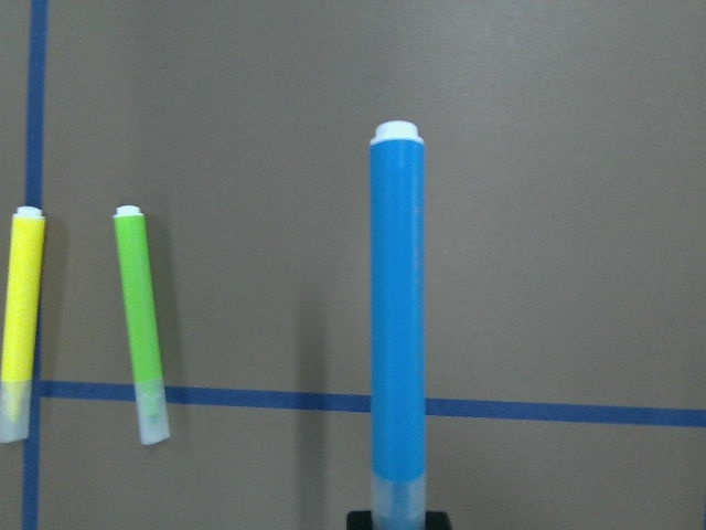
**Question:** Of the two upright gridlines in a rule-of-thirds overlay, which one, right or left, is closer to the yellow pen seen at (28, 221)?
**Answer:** left

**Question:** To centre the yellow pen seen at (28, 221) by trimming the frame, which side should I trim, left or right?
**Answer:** right

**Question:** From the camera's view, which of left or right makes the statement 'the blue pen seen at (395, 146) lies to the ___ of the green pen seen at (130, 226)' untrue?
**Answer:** left

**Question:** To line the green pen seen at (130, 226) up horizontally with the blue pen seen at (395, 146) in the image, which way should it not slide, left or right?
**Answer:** left

